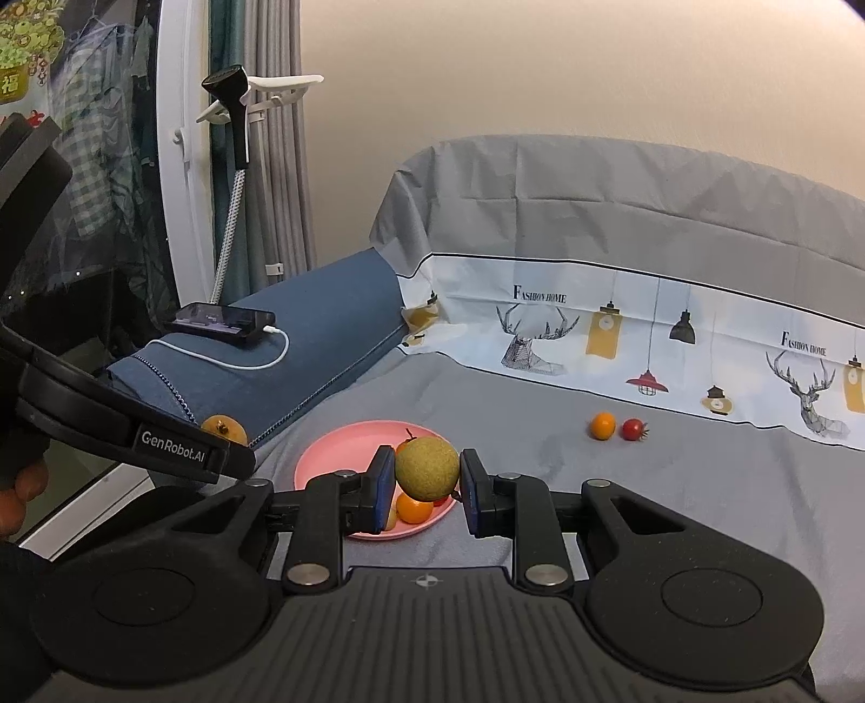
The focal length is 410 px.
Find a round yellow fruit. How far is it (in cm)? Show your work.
Location: (427, 462)
Edges: (427, 436), (427, 502)
Size in the image = 502 - 436 = 66 px
Actual size ~ 2.3 cm
Depth = focal length * actual size / size in the image = 410 * 2.3 / 66 = 14.3 cm
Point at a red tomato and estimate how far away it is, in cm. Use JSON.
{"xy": [635, 428], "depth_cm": 51.6}
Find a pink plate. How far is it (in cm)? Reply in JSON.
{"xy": [346, 448], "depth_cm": 51.0}
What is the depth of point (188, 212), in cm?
102.8
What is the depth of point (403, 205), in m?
0.833
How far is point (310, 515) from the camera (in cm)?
7.7
